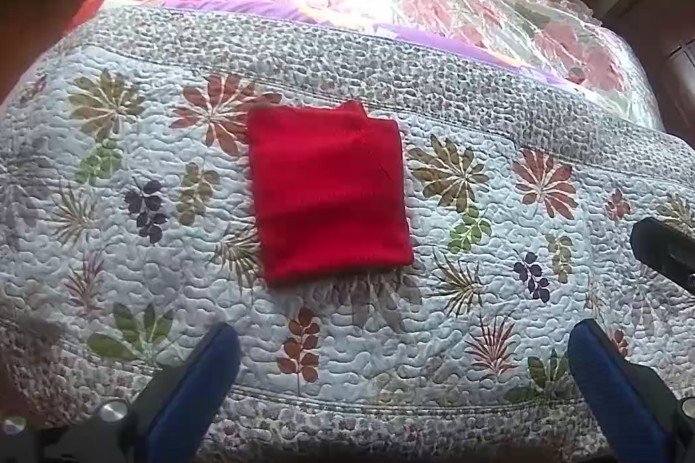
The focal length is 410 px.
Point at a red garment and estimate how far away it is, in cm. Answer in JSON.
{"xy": [329, 192], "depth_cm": 55.9}
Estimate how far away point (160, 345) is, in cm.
40.7
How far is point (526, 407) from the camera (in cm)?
53.9
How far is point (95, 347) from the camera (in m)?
0.368
